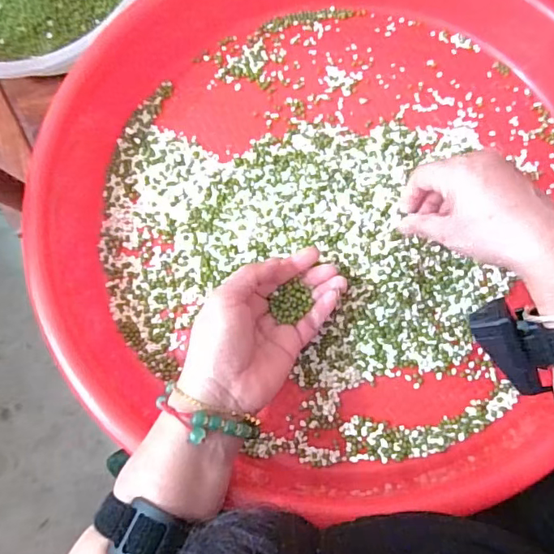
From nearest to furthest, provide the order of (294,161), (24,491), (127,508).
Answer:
(127,508) < (294,161) < (24,491)

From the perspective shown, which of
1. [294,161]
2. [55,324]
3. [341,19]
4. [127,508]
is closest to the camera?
[127,508]

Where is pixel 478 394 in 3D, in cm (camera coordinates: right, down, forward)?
(17.2, 10.0, 42.4)

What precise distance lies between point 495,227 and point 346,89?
24.9cm

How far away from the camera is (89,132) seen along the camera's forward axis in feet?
1.60

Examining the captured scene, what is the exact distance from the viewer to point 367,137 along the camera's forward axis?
49.1cm

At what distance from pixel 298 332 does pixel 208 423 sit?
0.11m

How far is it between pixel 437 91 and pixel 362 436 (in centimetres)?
33.7

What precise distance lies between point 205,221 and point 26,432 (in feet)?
2.29

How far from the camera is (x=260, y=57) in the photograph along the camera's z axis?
1.734 feet

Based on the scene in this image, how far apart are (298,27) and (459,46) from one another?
16.7 cm

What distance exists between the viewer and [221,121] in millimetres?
511

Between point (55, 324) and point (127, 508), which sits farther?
point (55, 324)

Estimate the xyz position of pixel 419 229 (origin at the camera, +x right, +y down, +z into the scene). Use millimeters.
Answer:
(110, -37, 387)

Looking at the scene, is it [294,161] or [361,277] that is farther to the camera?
[294,161]

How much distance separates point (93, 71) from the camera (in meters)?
0.48

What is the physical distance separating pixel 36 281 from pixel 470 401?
368 mm

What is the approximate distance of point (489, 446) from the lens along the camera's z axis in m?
0.42

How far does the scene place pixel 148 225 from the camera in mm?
484

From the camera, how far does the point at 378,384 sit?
16.82 inches

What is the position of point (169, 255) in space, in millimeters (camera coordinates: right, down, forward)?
(-97, -20, 473)

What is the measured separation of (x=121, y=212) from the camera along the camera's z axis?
0.49m

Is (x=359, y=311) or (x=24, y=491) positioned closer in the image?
(x=359, y=311)
